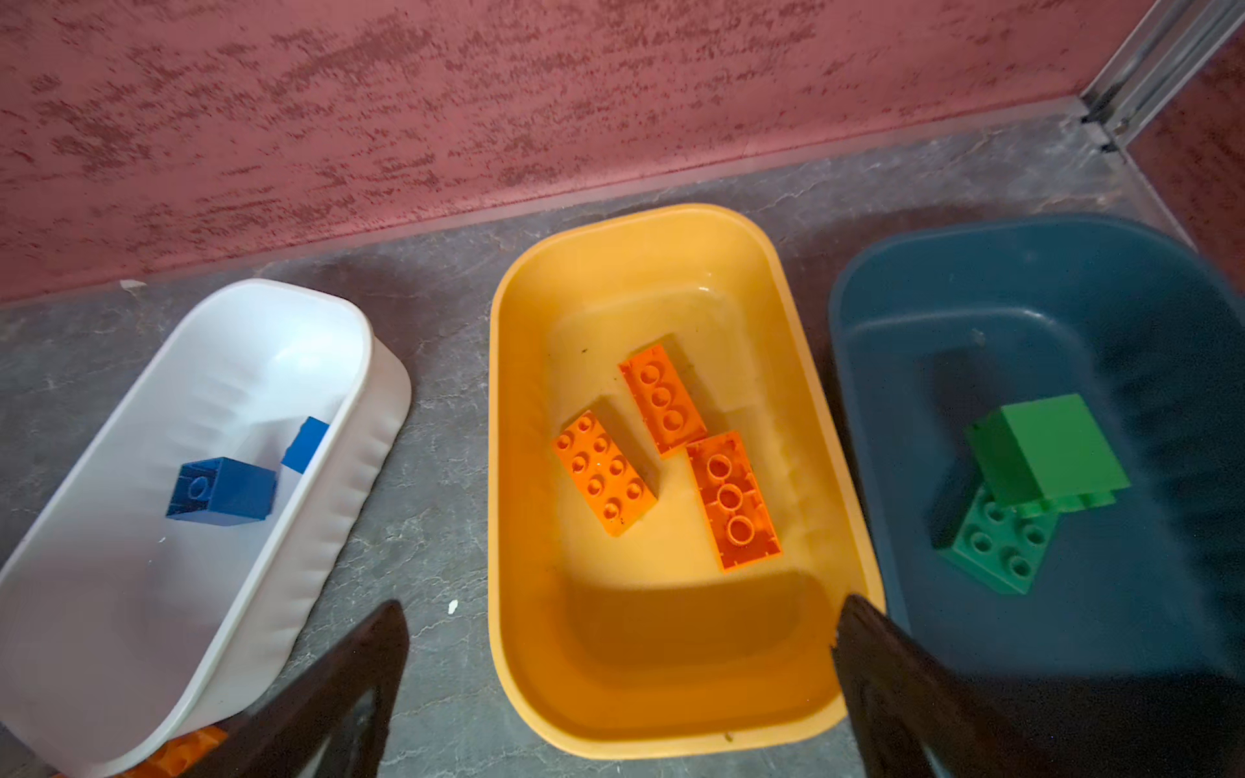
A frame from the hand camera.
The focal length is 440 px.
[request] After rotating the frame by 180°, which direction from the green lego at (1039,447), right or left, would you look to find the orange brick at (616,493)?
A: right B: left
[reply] A
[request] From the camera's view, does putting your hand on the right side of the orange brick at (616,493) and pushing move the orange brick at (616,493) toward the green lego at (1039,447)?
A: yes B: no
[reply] B
